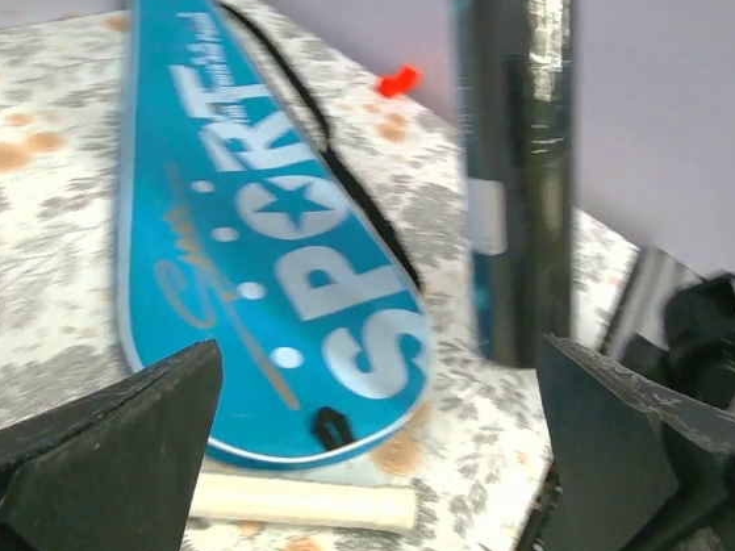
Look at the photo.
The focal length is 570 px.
The distance from the camera to the surface at <279, 33> exceeds that to the surface at <86, 321> by 41.1cm.
The surface at <117, 83> appears at a camera distance of 61.5cm.
The surface at <266, 463> is at a depth of 36.4cm.
Seen from the camera, the surface at <212, 25> lies further off than the surface at <571, 349> by about 60.0cm.
From the viewpoint of this photo, the surface at <193, 42> is 68.9cm away.
